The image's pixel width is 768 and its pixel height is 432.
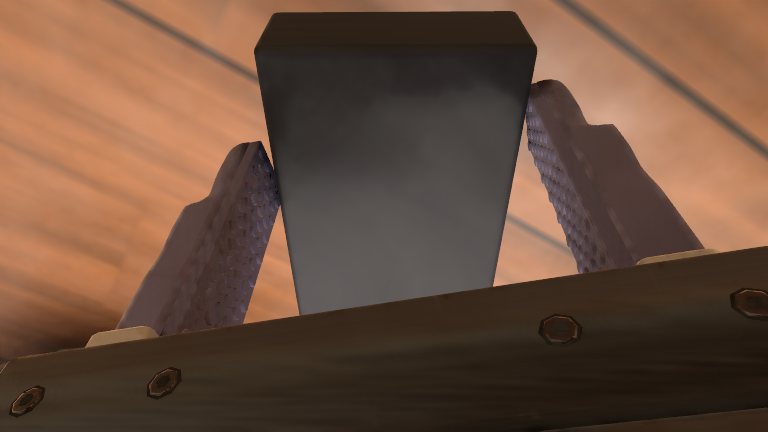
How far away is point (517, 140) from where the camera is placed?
5.48 inches

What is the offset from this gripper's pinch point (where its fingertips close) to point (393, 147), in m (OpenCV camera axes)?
(0.000, 0.003, -0.011)

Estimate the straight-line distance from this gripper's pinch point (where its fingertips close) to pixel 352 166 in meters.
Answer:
0.016

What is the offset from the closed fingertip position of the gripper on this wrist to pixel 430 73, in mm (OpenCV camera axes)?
(8, -14, -24)

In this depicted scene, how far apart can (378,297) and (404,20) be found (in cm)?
9.2

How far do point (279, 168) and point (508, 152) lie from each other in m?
0.065

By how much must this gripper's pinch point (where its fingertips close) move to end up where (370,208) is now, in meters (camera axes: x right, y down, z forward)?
(-0.007, 0.020, 0.003)

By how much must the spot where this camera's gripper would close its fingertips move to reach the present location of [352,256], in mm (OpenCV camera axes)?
(-13, 35, 16)

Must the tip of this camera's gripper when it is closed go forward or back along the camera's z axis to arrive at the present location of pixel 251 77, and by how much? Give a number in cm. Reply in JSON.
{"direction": "forward", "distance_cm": 15.6}

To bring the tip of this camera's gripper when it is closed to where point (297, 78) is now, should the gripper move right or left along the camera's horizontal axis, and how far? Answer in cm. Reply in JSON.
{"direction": "left", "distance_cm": 2.5}

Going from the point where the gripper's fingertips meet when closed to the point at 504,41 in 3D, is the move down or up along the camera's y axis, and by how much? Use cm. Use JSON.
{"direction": "up", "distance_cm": 2.1}

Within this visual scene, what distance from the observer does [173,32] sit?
29.2 centimetres

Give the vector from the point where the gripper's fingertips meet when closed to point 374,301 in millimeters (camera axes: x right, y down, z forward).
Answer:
(-7, 52, 30)

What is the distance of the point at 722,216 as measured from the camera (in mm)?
363

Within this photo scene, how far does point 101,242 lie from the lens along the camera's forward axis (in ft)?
1.280

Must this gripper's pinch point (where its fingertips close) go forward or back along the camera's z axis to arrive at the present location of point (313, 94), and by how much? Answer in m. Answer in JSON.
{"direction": "back", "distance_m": 0.021}

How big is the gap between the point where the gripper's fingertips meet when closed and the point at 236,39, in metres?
0.186

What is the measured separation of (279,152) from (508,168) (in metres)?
0.065

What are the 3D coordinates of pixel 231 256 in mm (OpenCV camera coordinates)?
(-36, 9, 118)

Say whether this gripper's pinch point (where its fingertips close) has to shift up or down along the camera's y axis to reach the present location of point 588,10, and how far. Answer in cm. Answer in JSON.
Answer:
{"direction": "up", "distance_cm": 9.1}
